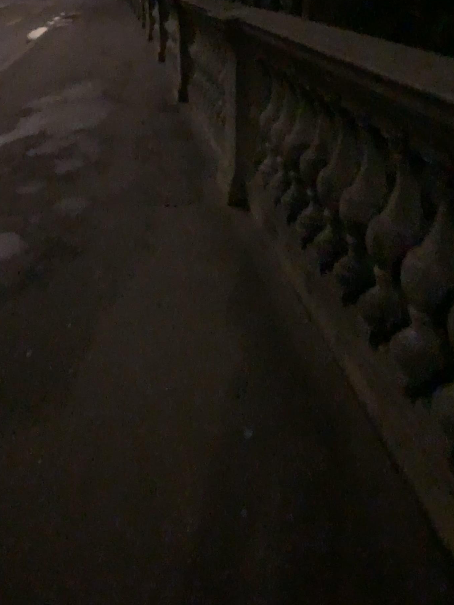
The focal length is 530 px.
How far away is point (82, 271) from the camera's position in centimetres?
271

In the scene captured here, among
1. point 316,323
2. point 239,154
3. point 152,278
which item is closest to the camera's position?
point 316,323

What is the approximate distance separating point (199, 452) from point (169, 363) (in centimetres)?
47

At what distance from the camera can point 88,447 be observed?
1.70m

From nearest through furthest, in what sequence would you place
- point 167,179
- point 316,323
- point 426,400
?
point 426,400 → point 316,323 → point 167,179

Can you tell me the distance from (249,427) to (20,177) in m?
3.09

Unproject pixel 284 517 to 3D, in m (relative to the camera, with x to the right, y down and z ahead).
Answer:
(0.16, 0.59, 1.47)

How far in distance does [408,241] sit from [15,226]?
2.45 m

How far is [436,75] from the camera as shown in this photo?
1.32 metres

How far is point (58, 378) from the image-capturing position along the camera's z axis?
2.00m

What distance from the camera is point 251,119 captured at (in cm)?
316

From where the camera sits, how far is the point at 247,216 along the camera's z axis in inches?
130

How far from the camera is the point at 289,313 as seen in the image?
235 cm

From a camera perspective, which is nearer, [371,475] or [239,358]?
[371,475]

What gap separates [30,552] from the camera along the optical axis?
4.57 ft

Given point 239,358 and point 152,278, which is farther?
point 152,278

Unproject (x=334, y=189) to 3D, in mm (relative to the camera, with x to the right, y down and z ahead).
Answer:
(441, -466, 2191)

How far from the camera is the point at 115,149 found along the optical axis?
4.57 m

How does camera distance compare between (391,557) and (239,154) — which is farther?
(239,154)

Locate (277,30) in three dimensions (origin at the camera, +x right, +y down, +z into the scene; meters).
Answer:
(0.22, -1.17, 2.29)

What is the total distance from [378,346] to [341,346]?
0.23m

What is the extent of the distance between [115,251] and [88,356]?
0.93m

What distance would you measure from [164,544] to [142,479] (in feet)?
0.75
